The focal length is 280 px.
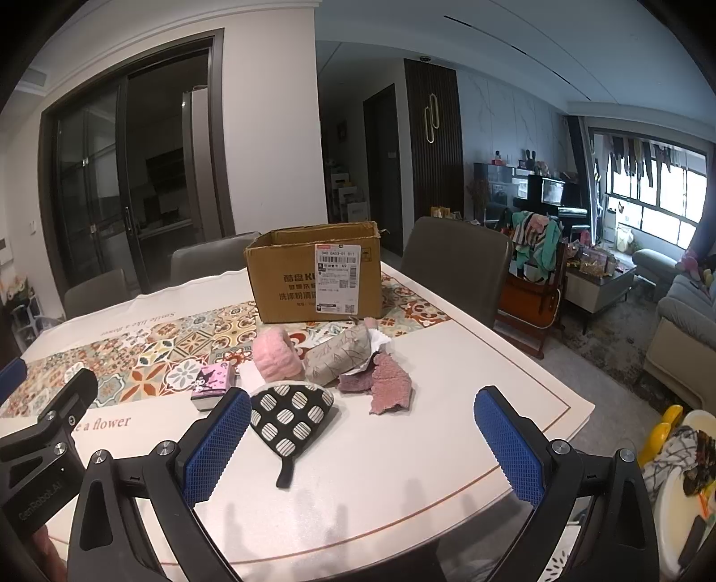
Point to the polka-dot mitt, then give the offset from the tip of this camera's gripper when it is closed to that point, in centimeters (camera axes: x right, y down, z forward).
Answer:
[288, 413], offset (-7.7, 7.3, 13.7)

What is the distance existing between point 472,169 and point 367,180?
148.4 cm

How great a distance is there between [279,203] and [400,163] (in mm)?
1735

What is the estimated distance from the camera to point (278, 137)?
1336 millimetres

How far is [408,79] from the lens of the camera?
2.01 metres

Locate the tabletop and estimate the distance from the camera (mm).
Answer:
(447, 381), 339 mm

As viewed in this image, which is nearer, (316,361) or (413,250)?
(316,361)

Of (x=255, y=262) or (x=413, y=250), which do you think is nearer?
(x=255, y=262)

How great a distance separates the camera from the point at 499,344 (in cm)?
38.9

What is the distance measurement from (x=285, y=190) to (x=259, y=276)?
1262 mm

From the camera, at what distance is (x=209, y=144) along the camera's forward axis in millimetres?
1265

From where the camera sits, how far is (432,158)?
2.46m

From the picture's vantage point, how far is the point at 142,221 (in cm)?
275.5

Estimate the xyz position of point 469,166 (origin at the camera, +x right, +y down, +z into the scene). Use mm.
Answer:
(1205, -1592, 2635)

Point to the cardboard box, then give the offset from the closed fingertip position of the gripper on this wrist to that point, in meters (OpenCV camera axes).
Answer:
[315, 276], offset (-0.077, -0.091, 0.320)

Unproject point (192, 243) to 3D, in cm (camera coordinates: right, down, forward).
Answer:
(-214.8, -83.2, 295.5)

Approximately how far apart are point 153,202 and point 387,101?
10.625ft

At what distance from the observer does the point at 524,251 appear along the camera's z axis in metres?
1.25

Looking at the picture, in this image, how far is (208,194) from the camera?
1.43m

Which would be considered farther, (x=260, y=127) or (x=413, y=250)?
(x=260, y=127)
